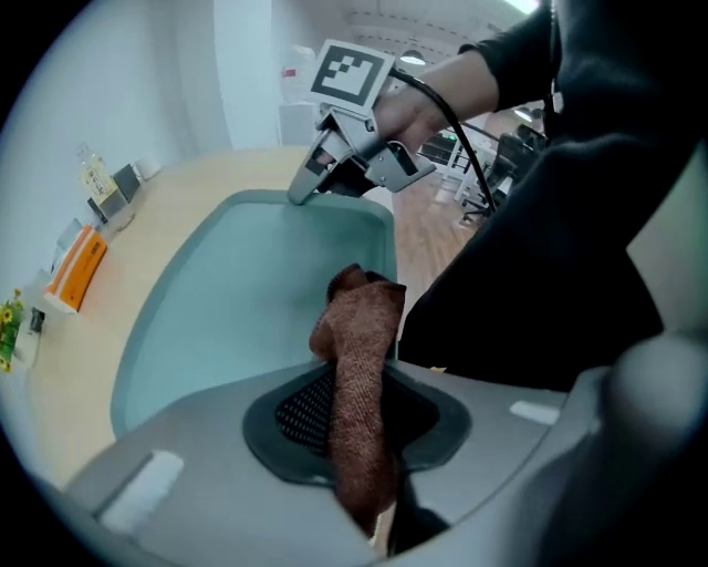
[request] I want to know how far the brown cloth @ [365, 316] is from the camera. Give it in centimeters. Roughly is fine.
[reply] 10
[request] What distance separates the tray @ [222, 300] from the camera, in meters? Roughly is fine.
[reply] 0.13
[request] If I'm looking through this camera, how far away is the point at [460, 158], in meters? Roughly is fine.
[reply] 2.24
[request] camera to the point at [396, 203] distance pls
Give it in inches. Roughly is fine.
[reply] 67
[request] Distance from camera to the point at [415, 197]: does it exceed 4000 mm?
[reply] No.
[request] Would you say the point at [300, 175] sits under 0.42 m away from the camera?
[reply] Yes.
